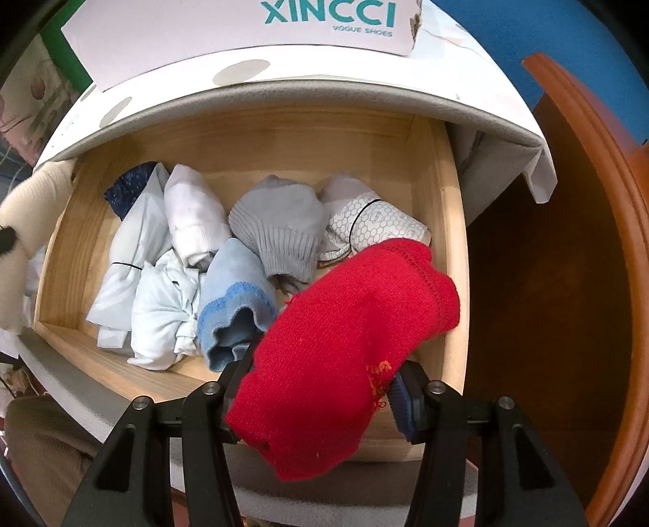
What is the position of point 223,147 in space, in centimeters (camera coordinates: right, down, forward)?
(-11.8, -15.7, 26.1)

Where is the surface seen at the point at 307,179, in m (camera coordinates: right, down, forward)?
(-0.013, -0.097, 0.241)

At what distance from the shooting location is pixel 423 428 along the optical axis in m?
0.061

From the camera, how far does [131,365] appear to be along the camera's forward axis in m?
0.175

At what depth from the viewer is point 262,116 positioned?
26.6 cm

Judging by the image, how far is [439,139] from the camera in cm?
15.4

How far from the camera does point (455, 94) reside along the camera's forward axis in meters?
0.089

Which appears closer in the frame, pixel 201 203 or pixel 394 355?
pixel 394 355

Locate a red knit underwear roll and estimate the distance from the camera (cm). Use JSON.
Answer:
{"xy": [348, 307], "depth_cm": 8.1}

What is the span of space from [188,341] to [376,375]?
0.162 m

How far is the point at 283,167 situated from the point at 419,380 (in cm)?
23.9

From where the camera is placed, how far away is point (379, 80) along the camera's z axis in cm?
9.2

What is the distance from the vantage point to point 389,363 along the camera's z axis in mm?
83

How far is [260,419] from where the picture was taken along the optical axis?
0.062 meters

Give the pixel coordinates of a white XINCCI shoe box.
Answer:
(252, 28)

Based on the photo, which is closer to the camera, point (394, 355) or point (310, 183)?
point (394, 355)

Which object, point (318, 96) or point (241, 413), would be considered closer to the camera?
point (241, 413)

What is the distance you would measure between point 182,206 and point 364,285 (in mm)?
171

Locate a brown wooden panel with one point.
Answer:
[568,243]

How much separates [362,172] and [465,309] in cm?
17.8
